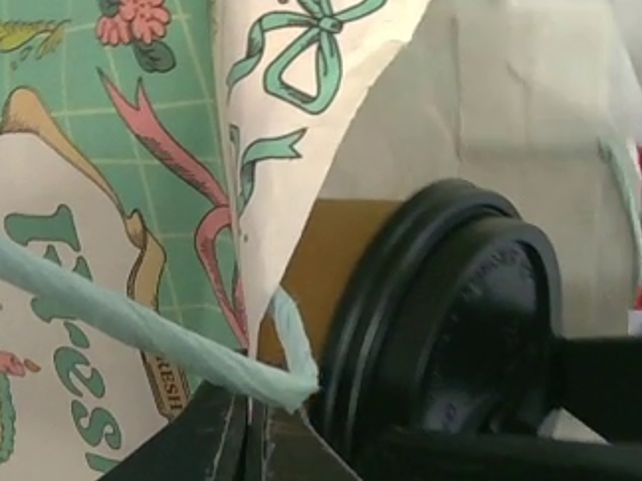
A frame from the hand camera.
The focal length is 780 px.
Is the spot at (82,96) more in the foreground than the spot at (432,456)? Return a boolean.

false

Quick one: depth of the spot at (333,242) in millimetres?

approximately 150 mm

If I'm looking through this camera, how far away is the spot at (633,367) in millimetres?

approximately 190 mm

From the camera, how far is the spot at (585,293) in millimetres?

approximately 219 mm

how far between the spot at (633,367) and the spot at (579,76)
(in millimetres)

approximately 73 mm

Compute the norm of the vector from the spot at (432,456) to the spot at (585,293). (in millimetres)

approximately 107 mm

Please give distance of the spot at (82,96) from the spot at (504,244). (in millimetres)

approximately 93 mm

